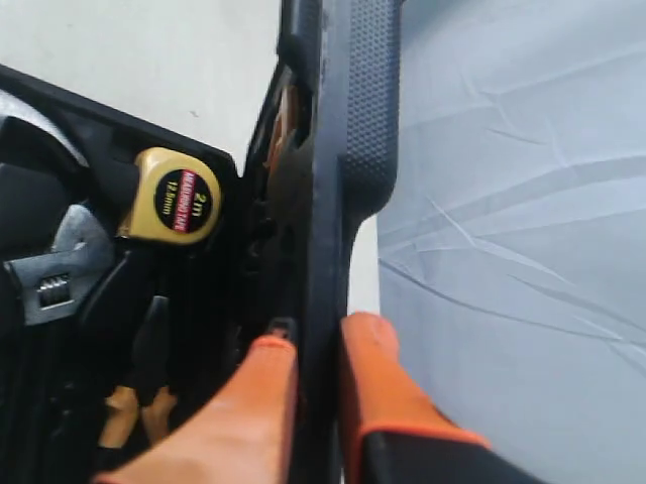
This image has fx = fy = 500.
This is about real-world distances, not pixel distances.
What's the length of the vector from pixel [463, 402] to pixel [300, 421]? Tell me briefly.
Close to 494 mm.
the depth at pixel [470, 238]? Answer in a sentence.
It's roughly 565 mm from the lens.
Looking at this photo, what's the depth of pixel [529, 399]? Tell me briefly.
Maybe 502 mm.
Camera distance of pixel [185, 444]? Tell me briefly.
Depth: 67 mm.
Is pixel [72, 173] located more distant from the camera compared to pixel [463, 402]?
no
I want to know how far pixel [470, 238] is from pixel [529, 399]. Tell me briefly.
176 mm or so.
